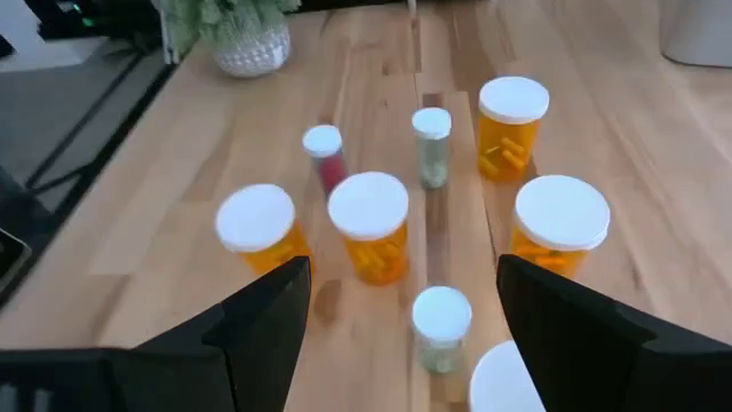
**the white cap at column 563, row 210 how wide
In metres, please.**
Approximately 0.045 metres.

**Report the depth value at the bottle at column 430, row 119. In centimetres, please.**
Approximately 25.3 centimetres.

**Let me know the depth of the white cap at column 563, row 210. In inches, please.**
Approximately 7.4 inches.

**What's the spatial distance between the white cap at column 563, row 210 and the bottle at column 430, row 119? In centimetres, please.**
Approximately 10.7 centimetres.

